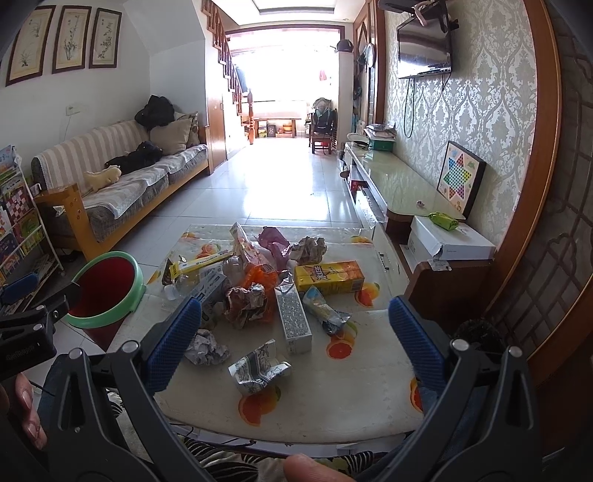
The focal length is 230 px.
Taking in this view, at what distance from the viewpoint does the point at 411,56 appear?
105.3cm

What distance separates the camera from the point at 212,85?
7.321ft

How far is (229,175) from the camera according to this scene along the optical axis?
2471 mm

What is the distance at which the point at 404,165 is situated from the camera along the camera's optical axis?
146.6cm

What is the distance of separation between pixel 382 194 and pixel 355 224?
58.6cm

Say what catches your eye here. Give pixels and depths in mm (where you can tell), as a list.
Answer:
- crumpled purple bag (274, 243)
- orange plastic wrapper (262, 276): 390 mm
- crumpled silver foil wrapper (258, 368): 273 mm
- yellow rectangular drink carton (327, 276): 426 mm
- small silver-grey printed box (294, 320): 320 mm

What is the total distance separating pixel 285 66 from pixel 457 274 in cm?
449.4

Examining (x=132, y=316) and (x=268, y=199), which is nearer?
(x=132, y=316)

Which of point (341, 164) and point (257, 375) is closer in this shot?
point (257, 375)

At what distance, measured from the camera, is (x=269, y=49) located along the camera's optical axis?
3.286 m

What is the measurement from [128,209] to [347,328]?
1.427 m

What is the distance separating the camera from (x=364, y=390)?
260 millimetres

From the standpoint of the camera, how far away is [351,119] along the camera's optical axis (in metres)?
3.039

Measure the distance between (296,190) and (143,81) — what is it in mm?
2350

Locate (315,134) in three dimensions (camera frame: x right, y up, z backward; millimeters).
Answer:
(317, 1499, -3269)

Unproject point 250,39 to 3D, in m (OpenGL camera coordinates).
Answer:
(-0.810, 3.539, -3.003)

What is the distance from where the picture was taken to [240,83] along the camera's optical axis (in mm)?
3388

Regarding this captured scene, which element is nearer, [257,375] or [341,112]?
[257,375]
